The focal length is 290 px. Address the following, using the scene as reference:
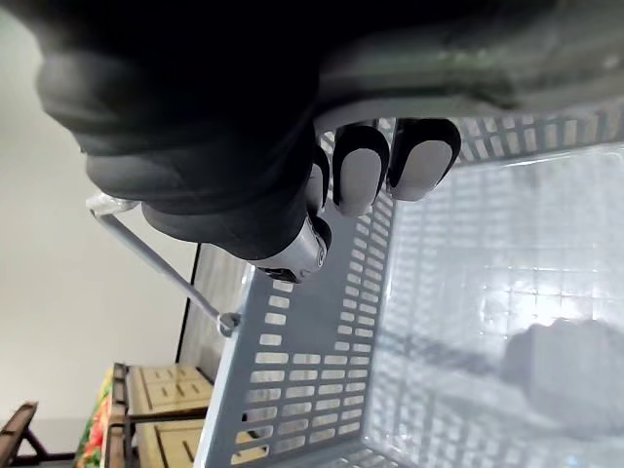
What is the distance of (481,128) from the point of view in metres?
0.260

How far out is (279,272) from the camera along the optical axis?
0.371 ft

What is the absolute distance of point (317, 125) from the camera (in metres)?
0.074

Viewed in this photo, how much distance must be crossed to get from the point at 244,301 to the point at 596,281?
261 millimetres

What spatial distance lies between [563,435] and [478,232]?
168mm

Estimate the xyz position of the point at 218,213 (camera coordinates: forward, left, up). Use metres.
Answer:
(0.063, 0.018, 0.007)

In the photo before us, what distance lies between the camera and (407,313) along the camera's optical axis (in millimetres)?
303

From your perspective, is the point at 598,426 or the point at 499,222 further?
the point at 499,222

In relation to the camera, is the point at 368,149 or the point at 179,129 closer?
the point at 179,129

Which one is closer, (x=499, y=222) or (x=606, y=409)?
(x=606, y=409)

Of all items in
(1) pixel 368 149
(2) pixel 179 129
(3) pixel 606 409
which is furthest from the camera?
(3) pixel 606 409

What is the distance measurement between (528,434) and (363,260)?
0.189m

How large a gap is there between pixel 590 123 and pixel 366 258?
210 mm

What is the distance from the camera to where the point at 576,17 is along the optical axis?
4.5 centimetres

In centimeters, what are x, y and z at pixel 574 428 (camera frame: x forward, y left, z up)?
(19.9, -19.1, -13.1)

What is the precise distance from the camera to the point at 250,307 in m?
0.213

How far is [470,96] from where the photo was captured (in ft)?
0.205

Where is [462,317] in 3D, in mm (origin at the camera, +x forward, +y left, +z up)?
(268, -145, -68)

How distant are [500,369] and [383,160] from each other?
0.775 ft

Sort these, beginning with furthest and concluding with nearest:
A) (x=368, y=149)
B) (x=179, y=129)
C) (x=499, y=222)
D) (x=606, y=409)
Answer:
(x=499, y=222) → (x=606, y=409) → (x=368, y=149) → (x=179, y=129)

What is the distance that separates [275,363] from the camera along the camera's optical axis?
23.6 cm

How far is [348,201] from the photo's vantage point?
0.113 m

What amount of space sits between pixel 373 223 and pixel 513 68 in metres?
0.268
